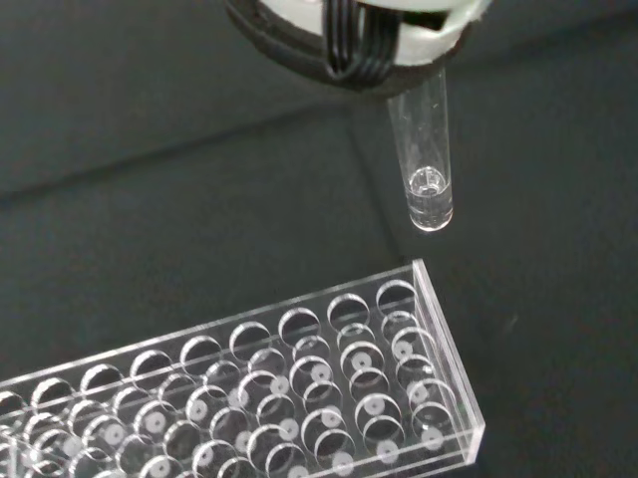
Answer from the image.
**Question:** Distance of point (112, 438) from the lens (metres)?
**Answer:** 0.341 m

**Question:** How far back from the lens is point (102, 461) (metres)?
**Answer:** 0.335 m

**Question:** please estimate depth for point (473, 148)
Measure in metres.
**Answer:** 0.411 m

**Question:** From where this photo was taken, how far away is point (304, 463) (metres)?
**Answer:** 0.320 m

**Question:** What is the depth value of point (305, 284) (metres)?
**Answer:** 0.378 m

**Question:** Does point (467, 211) sit beyond the 0.95 m mark from the camera?
**Answer:** no

**Question:** From where this photo was taken, how far away is point (404, 303) (metres)?
**Answer:** 0.357 m

